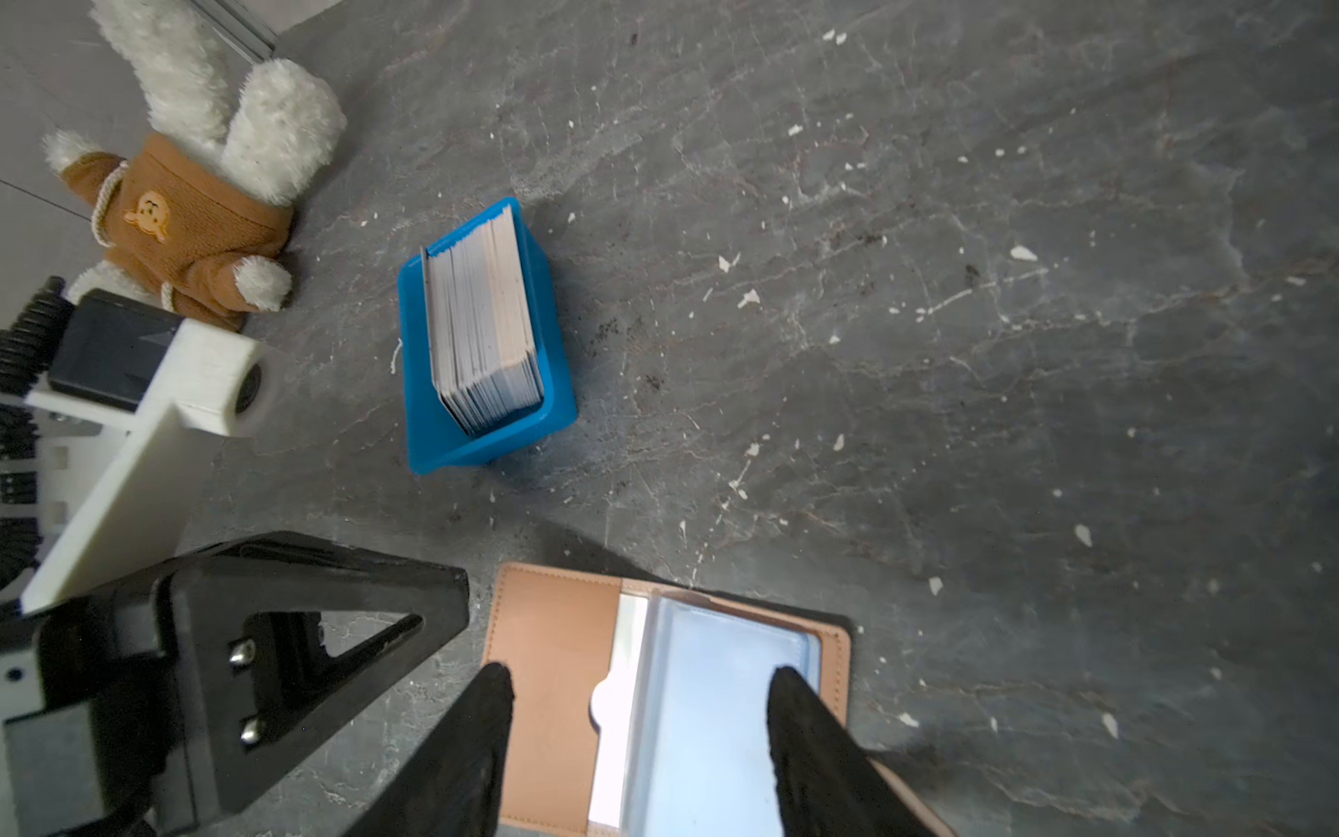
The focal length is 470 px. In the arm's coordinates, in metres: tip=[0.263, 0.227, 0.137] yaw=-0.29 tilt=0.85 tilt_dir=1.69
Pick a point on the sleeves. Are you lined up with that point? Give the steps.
Sleeves: pixel (724, 710)
Where the gripper would land if lowered straight down: (752, 626)
Offset right in the picture ≈ -0.015 m
Offset up in the picture ≈ -0.031 m
Picture right, in the arm's axes = (cos(yaw), sin(yaw)) = (cos(-0.29), sin(-0.29)) = (0.958, -0.286)
Picture up, in the arm's axes = (-sin(yaw), cos(yaw)) = (0.286, 0.958)
Move = offset right * picture right + offset up * picture up = -0.015 * (0.958, -0.286) + (-0.031) * (0.286, 0.958) = (-0.023, -0.025) m
New position = tip + move = (0.263, 0.227) + (-0.023, -0.025) = (0.240, 0.202) m
Distance to move = sqrt((-0.023)^2 + (-0.025)^2) = 0.034 m
Lined up (within 0.02 m)? 0.034 >= 0.02, so no
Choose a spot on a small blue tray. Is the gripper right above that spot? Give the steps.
Small blue tray: pixel (492, 438)
Where the gripper would land if lowered straight down: (752, 626)
Offset right in the picture ≈ -0.116 m
Offset up in the picture ≈ 0.081 m
Picture right, in the arm's axes = (cos(yaw), sin(yaw)) = (cos(-0.29), sin(-0.29)) = (0.958, -0.286)
Picture up, in the arm's axes = (-sin(yaw), cos(yaw)) = (0.286, 0.958)
Move = offset right * picture right + offset up * picture up = -0.116 * (0.958, -0.286) + 0.081 * (0.286, 0.958) = (-0.088, 0.111) m
New position = tip + move = (0.263, 0.227) + (-0.088, 0.111) = (0.175, 0.338) m
Distance to move = sqrt((-0.088)^2 + 0.111^2) = 0.142 m
Lined up (within 0.02 m)? 0.142 >= 0.02, so no
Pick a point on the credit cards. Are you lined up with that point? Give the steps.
Credit cards: pixel (482, 326)
Where the gripper would land if lowered straight down: (752, 626)
Offset right in the picture ≈ -0.118 m
Offset up in the picture ≈ 0.135 m
Picture right, in the arm's axes = (cos(yaw), sin(yaw)) = (cos(-0.29), sin(-0.29)) = (0.958, -0.286)
Picture up, in the arm's axes = (-sin(yaw), cos(yaw)) = (0.286, 0.958)
Move = offset right * picture right + offset up * picture up = -0.118 * (0.958, -0.286) + 0.135 * (0.286, 0.958) = (-0.074, 0.163) m
New position = tip + move = (0.263, 0.227) + (-0.074, 0.163) = (0.189, 0.390) m
Distance to move = sqrt((-0.074)^2 + 0.163^2) = 0.179 m
Lined up (within 0.02 m)? 0.179 >= 0.02, so no
